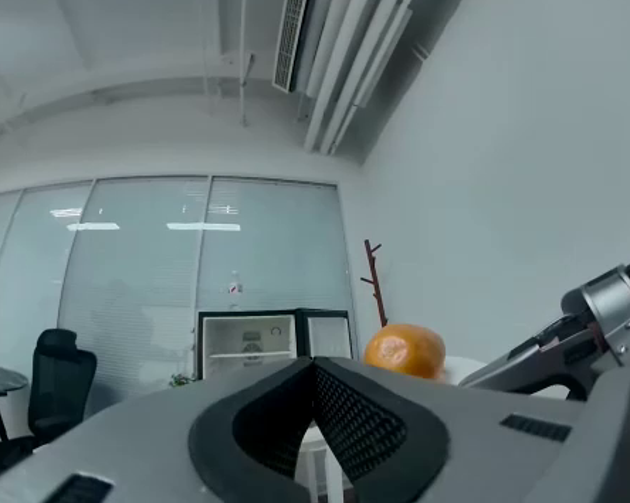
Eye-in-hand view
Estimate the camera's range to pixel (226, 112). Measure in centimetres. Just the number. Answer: 183.7
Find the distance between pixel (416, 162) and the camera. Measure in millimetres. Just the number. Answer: 1243
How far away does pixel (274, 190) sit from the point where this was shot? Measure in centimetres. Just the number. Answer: 166.2
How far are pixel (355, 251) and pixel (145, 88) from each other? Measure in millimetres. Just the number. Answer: 2829
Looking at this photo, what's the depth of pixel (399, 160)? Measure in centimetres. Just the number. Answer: 140.5
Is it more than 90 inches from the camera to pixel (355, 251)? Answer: nope
